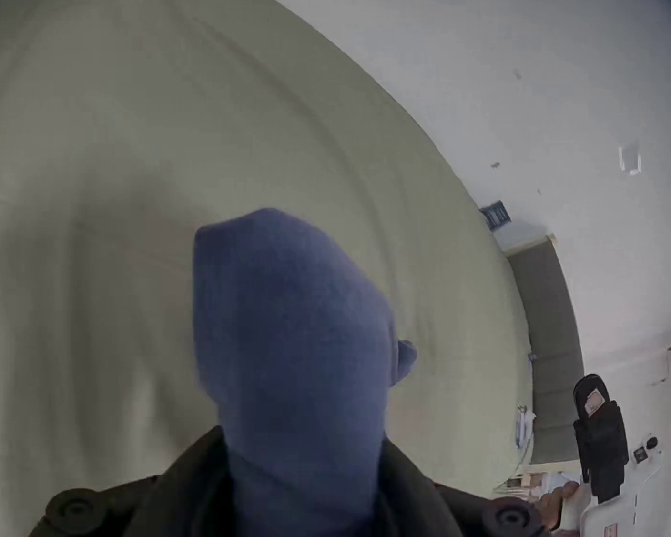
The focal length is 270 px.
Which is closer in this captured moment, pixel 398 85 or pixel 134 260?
pixel 134 260

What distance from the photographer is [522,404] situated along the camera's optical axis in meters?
0.818

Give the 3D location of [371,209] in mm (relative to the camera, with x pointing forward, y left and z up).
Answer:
(351, -49, 77)

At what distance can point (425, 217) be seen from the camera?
0.508 metres

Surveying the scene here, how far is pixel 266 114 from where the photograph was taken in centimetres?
27.1

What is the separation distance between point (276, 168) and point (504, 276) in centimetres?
118.9

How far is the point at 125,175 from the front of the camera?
138 mm

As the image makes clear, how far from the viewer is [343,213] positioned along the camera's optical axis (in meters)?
0.301

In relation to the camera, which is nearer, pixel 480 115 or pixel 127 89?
pixel 127 89

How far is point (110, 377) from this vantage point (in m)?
0.097

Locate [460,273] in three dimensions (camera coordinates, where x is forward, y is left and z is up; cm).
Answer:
(55.7, -27.3, -0.6)

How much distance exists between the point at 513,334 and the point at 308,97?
1.037m

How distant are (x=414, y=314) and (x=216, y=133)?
30.7cm

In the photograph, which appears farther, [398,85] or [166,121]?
[398,85]

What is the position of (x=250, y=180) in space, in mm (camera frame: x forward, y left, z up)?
(218, 70, 76)

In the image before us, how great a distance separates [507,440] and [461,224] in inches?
26.36

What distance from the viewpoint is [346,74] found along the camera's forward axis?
576 mm

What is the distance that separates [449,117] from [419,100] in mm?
138

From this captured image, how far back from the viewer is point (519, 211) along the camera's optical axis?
1251 millimetres

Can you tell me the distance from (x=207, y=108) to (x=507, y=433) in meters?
1.001

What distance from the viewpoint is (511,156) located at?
1006mm

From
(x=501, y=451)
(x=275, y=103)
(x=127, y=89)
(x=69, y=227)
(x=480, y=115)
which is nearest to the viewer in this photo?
(x=69, y=227)

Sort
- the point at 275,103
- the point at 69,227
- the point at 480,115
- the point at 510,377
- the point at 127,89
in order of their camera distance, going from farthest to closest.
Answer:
the point at 480,115 > the point at 510,377 > the point at 275,103 > the point at 127,89 > the point at 69,227
